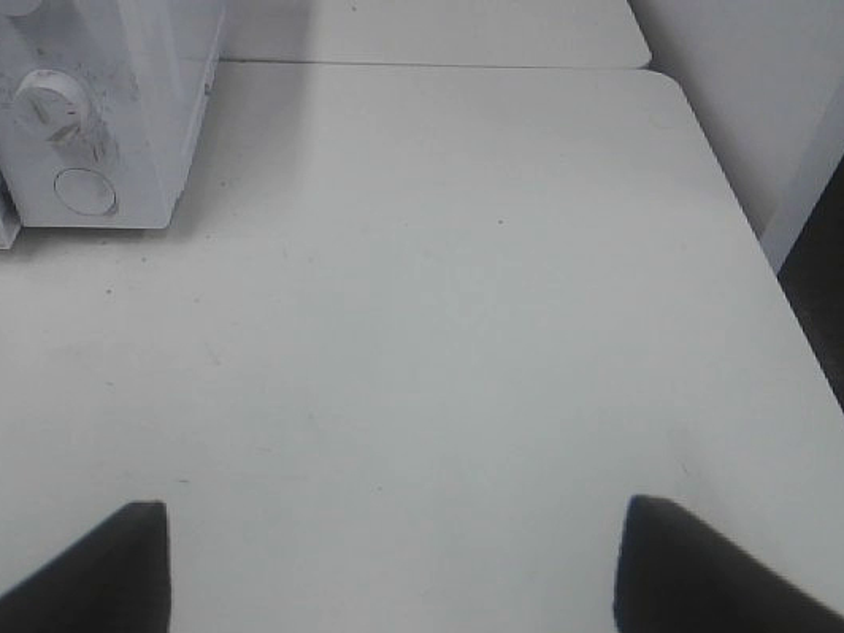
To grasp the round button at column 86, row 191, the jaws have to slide left.
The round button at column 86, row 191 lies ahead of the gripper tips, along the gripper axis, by 16 in.
